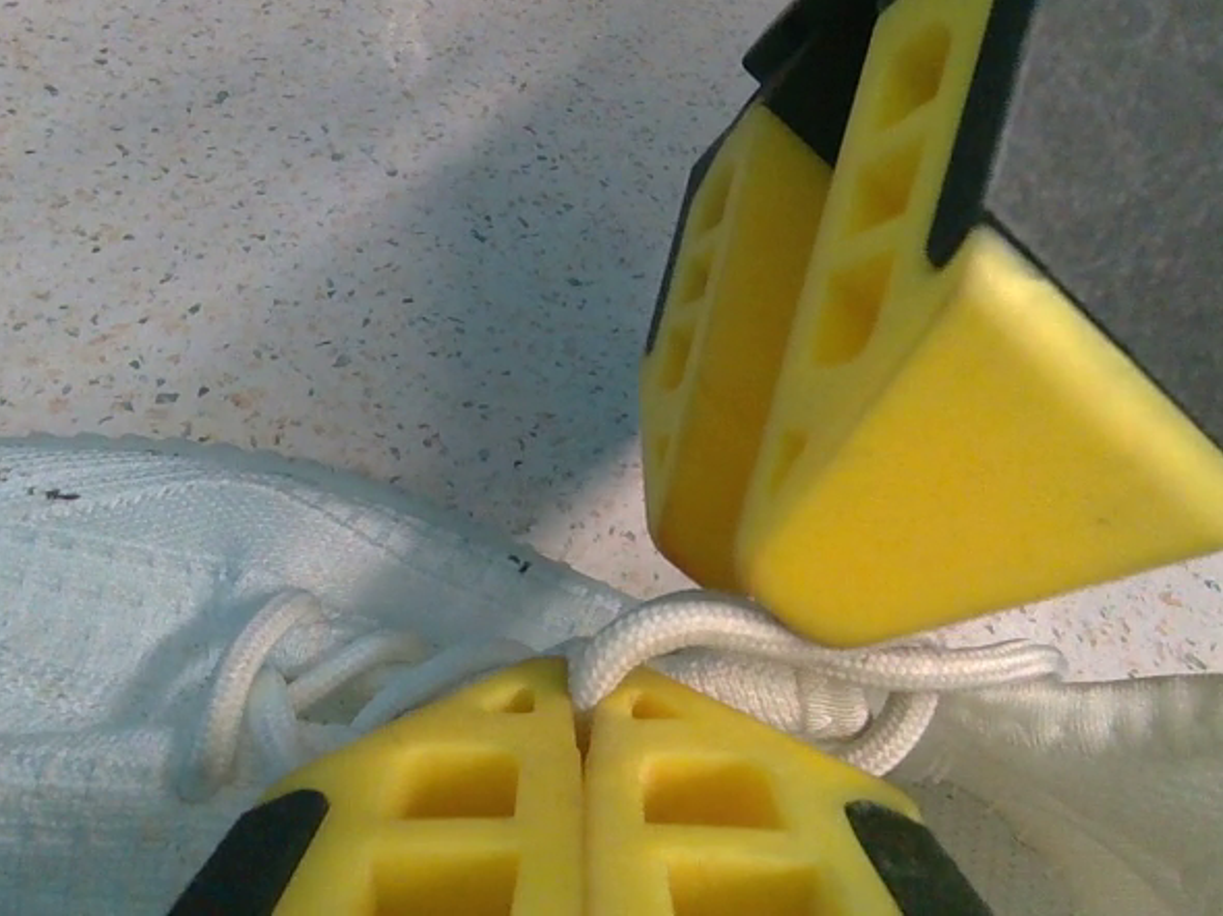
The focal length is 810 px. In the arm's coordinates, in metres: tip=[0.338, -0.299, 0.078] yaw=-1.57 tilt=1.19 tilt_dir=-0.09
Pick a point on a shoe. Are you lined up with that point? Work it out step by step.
Shoe: at (154, 626)
Going straight down, the gripper lands at: (583, 713)
Error right in the image ≈ -0.062 m
Error up in the image ≈ 0.021 m
Image right, in the arm's axes = (cos(yaw), sin(yaw)) = (cos(-1.57), sin(-1.57)) = (0.001, -1.000)
Image up, in the arm's axes = (-sin(yaw), cos(yaw)) = (1.000, 0.001)
Move = error right · image right + error up · image up = -0.062 · (0.001, -1.000) + 0.021 · (1.000, 0.001) = (0.021, 0.062) m
Goal = tip + move = (0.338, -0.299) + (0.021, 0.062) = (0.359, -0.237) m
Distance to move = √(0.021² + 0.062²) = 0.065 m
Lined up (within 0.02 m)? 0.065 ≥ 0.02, so no
